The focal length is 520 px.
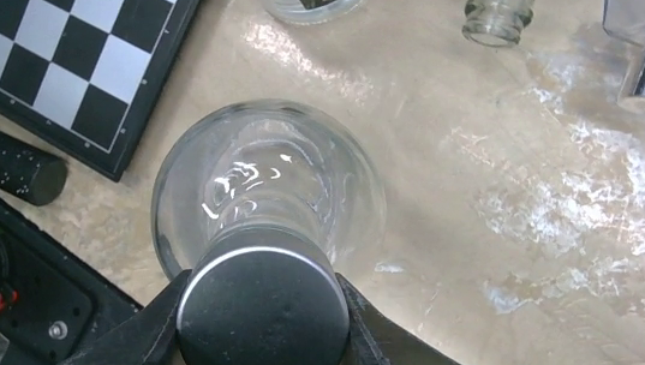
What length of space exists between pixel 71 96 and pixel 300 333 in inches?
12.45

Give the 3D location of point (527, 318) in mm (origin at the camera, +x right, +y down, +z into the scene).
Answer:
(119, 80, 313)

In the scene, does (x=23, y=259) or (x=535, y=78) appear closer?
(x=535, y=78)

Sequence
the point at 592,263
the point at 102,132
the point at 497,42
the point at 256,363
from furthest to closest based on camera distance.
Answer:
the point at 102,132
the point at 592,263
the point at 497,42
the point at 256,363

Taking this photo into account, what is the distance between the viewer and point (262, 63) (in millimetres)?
346

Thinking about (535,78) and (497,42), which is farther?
(535,78)

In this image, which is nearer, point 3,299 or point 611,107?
point 611,107

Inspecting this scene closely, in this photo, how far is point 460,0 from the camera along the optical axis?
1.067 ft

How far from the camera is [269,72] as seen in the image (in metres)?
0.345

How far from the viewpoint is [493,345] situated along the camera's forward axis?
316 millimetres

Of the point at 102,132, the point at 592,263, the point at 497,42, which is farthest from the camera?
the point at 102,132

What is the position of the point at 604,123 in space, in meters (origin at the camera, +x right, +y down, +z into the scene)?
(0.156, -0.032, 0.309)

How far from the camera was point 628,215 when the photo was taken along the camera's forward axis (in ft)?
1.003

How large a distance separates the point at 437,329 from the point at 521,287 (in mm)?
55

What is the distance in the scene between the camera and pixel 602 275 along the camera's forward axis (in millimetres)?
307

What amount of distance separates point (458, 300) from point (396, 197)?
2.85 inches

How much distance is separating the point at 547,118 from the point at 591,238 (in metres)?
0.072

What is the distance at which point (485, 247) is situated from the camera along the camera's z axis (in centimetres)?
31.8

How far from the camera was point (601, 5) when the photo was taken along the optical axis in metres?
0.311

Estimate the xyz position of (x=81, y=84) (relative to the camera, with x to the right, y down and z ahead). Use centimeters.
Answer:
(-16.6, -6.7, 34.7)

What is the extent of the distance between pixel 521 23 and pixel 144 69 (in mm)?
224

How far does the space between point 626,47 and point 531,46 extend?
0.158 feet

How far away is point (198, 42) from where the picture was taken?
0.354 m
